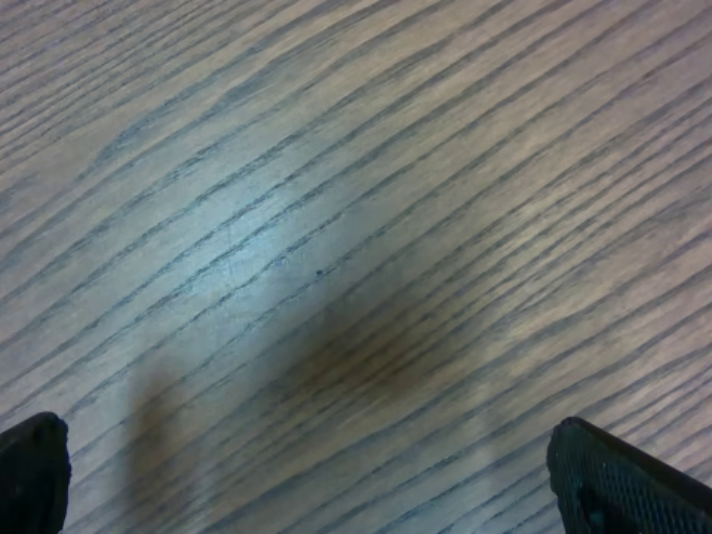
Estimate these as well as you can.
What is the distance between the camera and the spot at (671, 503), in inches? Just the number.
2.7
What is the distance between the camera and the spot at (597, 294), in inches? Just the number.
6.2
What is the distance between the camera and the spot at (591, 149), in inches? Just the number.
6.3
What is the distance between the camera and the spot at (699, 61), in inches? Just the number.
6.6
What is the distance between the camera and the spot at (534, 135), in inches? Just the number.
6.3
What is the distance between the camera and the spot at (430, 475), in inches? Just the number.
5.8
